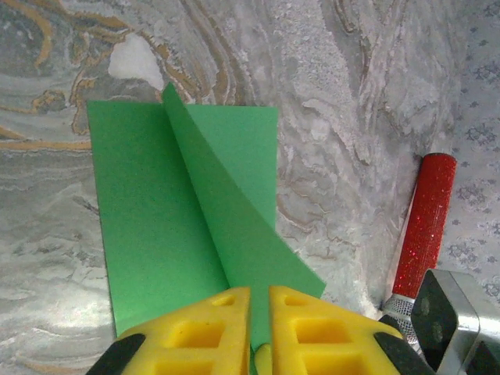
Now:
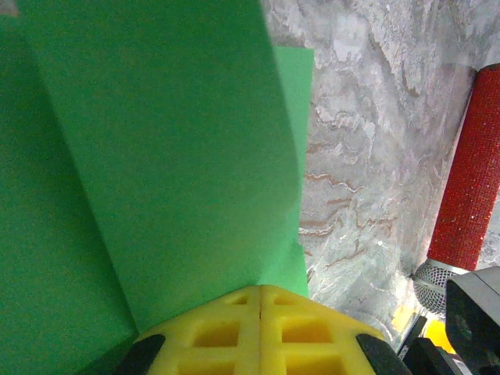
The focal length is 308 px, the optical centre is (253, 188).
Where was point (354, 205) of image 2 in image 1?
[325, 222]
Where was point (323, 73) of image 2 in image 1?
[305, 144]
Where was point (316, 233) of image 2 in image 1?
[301, 229]
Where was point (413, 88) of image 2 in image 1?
[363, 160]
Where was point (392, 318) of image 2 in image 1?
hidden
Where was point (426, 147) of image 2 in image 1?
[381, 201]
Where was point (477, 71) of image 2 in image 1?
[422, 157]
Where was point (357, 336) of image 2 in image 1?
on the gripper
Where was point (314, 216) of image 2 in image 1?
[300, 218]
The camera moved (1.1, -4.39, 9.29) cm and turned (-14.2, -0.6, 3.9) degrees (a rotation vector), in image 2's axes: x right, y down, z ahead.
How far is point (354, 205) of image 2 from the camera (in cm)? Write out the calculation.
In image 1: (325, 222)
Lens distortion: small
Corrected for the turn = (325, 222) rotated by (14.2, 0.6, -3.9) degrees = (328, 140)
Disparity in y = 140 - 205 = -65 px
Pixels from centre = 140 - 188 = -48 px
Depth = (focal length * move down - pixels from centre * move ahead) / disparity = (308 * (-4.39) - (-48) * 9.29) / (-65) = (-1352.12 - (-445.92)) / (-65) = -906.2 / (-65) = 13.9 cm
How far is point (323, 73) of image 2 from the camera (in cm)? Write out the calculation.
In image 1: (305, 144)
Lens distortion: small
Corrected for the turn = (305, 144) rotated by (14.2, 0.6, -3.9) degrees = (306, 57)
Disparity in x = 306 - 323 = -17 px
Pixels from centre = 306 - 253 = 53 px
Depth = (focal length * move right - pixels from centre * move ahead) / disparity = (308 * 1.1 - 53 * 9.29) / (-17) = (338.8 - 492.37) / (-17) = -153.57 / (-17) = 9.0 cm
